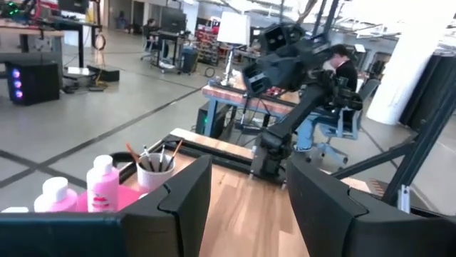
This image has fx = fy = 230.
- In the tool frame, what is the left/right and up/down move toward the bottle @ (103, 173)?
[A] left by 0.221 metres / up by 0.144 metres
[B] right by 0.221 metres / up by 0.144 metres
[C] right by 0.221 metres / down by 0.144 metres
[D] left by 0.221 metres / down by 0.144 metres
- [D] left by 0.221 metres / down by 0.144 metres
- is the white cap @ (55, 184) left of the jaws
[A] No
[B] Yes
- [B] Yes
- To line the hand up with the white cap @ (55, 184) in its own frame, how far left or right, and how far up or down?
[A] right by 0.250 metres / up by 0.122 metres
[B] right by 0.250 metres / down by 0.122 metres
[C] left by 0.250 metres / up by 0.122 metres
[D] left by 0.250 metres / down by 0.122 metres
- [D] left by 0.250 metres / down by 0.122 metres
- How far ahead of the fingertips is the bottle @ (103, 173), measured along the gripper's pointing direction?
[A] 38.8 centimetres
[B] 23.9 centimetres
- [B] 23.9 centimetres
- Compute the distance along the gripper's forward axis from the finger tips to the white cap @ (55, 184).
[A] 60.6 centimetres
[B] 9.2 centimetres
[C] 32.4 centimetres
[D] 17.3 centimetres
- [D] 17.3 centimetres
